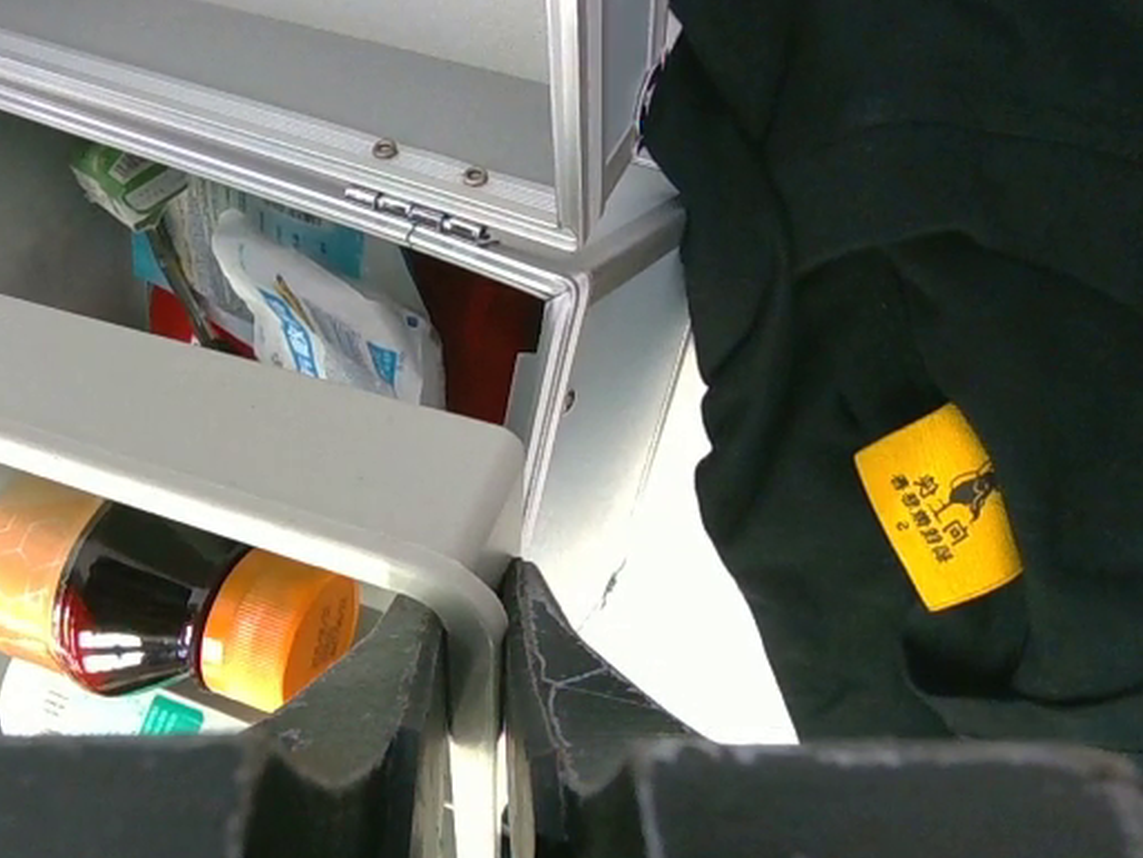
- I'm curious how wide the yellow label seen at x=930, y=482 is.
1: 0.029 metres
2: 0.015 metres
- 1
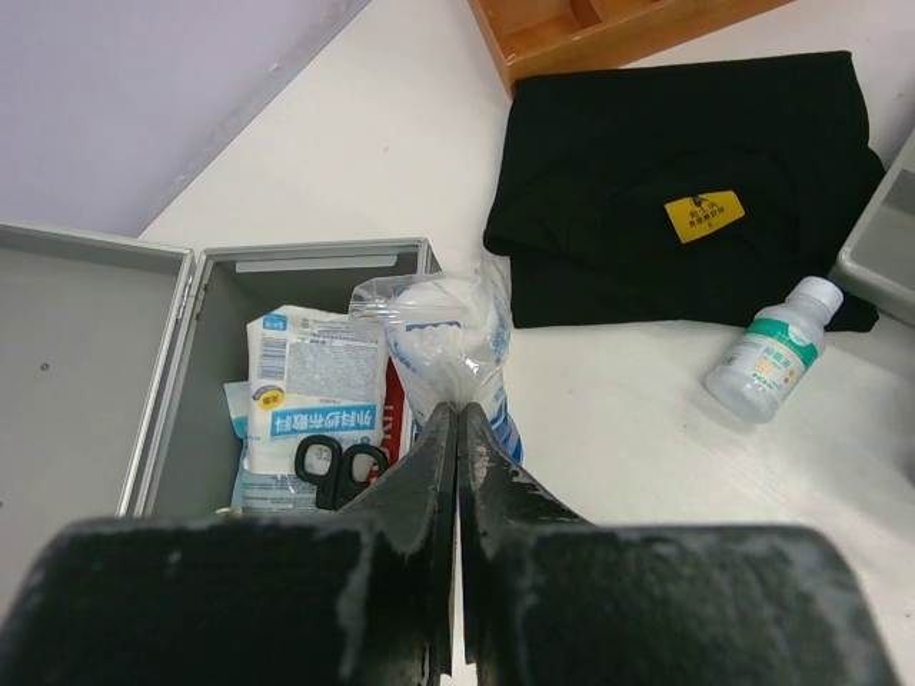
- I'm curious how wide the black cloth seen at x=605, y=146 is.
1: 0.428 metres
2: 0.182 metres
3: 0.279 metres
- 3
